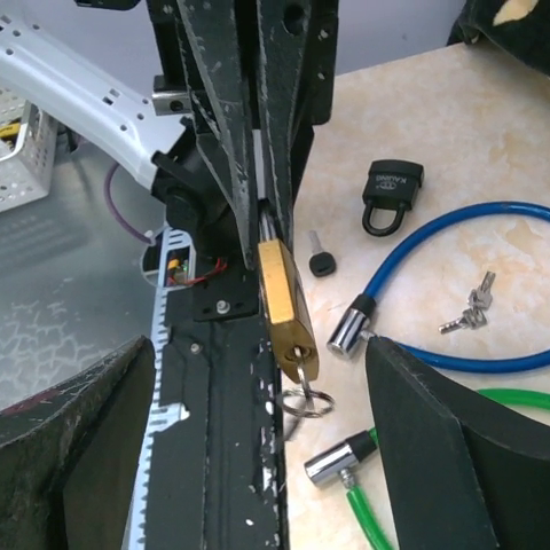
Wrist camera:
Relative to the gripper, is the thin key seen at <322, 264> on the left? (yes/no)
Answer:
no
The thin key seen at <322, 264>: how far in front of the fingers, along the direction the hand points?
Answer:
roughly 10.2 in
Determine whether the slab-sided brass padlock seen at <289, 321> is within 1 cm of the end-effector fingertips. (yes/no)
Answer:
no
